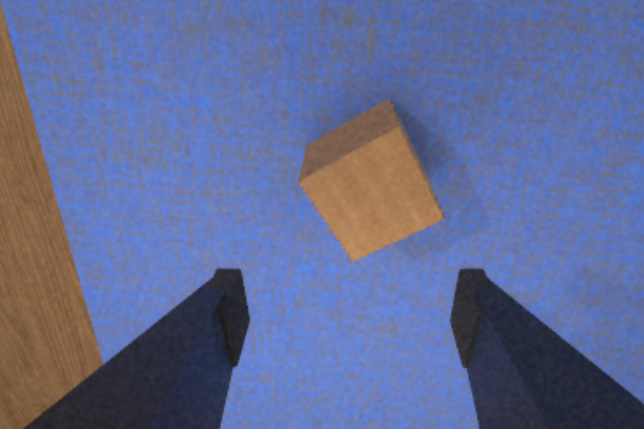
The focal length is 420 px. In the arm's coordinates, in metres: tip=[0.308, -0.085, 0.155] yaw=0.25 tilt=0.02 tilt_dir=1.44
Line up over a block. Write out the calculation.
Block: at (368, 183)
Where the gripper would land: (348, 187)
Offset right in the image ≈ 0.008 m
Offset up in the image ≈ 0.001 m
Image right, in the arm's axes = (cos(yaw), sin(yaw)) = (cos(0.25), sin(0.25)) = (0.969, 0.247)
Image up, in the arm's axes = (-sin(yaw), cos(yaw)) = (-0.247, 0.969)
Move = offset right × image right + offset up × image up = 0.008 × (0.969, 0.247) + 0.001 × (-0.247, 0.969) = (0.008, 0.003) m
Goal = tip + move = (0.308, -0.085) + (0.008, 0.003) = (0.316, -0.082) m
Distance to move = √(0.008² + 0.003²) = 0.009 m
Lined up before the move (within 0.02 m)? 0.009 < 0.02, so yes
